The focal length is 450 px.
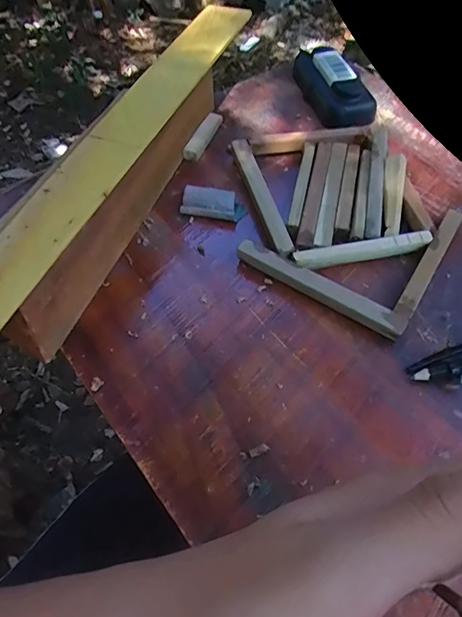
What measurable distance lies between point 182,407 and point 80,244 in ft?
0.374

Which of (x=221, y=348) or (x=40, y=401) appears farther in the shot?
(x=40, y=401)

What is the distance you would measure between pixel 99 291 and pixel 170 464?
0.430ft

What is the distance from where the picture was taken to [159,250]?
33.4 centimetres

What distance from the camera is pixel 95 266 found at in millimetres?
297

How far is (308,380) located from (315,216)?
0.425ft

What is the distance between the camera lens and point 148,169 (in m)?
0.337

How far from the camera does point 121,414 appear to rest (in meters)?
0.259

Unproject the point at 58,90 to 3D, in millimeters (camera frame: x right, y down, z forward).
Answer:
(-873, -1102, 2293)

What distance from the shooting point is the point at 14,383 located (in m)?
1.231

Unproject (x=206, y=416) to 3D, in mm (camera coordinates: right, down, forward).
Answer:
(-14, 62, 259)

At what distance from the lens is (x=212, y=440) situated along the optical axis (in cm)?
25.2

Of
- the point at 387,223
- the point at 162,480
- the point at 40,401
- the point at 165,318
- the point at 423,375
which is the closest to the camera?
the point at 162,480

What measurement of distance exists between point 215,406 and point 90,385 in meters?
0.075

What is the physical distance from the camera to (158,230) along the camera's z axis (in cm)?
34.5

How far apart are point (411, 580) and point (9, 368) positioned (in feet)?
4.365

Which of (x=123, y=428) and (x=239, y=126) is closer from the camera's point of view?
(x=123, y=428)

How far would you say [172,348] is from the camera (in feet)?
0.942

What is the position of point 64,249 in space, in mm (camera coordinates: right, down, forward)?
(-94, -33, 255)

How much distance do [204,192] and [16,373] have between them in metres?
1.098

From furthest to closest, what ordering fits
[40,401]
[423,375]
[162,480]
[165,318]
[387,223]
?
1. [40,401]
2. [387,223]
3. [165,318]
4. [423,375]
5. [162,480]

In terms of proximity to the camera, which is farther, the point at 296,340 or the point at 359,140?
the point at 359,140

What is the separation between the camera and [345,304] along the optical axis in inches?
11.41
